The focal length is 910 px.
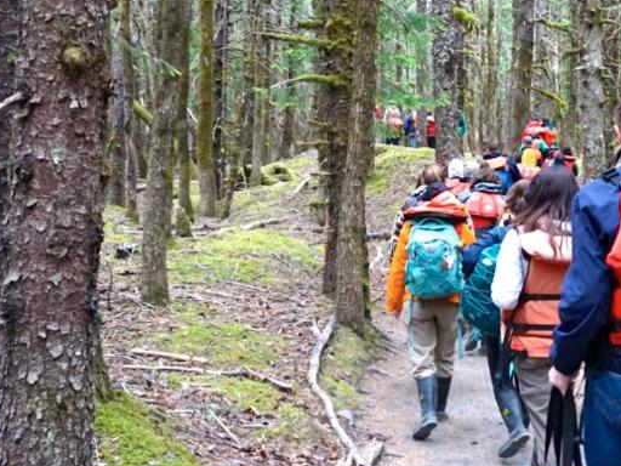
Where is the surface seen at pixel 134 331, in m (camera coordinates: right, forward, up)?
(-1.51, 8.78, -0.87)

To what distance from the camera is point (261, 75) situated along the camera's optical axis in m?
25.2

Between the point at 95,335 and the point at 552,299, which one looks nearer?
the point at 95,335

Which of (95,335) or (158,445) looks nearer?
(95,335)

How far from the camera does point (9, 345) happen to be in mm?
4428

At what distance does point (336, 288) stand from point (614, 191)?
709 centimetres

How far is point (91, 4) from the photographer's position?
4375 millimetres

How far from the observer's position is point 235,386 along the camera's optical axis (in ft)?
25.4

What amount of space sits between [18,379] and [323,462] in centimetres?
303

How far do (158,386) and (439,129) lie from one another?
37.6 ft

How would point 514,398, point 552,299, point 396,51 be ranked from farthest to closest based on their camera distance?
1. point 396,51
2. point 514,398
3. point 552,299

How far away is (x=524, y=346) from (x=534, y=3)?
1602 centimetres

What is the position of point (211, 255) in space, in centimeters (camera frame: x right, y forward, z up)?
(-130, 1334, -30)

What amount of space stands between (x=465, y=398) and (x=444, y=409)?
4.43 ft

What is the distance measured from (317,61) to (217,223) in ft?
14.6

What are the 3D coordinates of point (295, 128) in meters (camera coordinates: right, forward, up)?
(-0.50, 37.58, 4.25)

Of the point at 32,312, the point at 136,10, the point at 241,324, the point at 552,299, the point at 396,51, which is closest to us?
the point at 32,312

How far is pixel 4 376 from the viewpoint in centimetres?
444

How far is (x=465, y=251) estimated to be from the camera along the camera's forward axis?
806cm

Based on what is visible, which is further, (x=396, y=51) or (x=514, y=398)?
(x=396, y=51)

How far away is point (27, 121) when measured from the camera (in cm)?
434

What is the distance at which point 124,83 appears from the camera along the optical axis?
43.9 ft

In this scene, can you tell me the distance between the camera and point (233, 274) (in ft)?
40.2
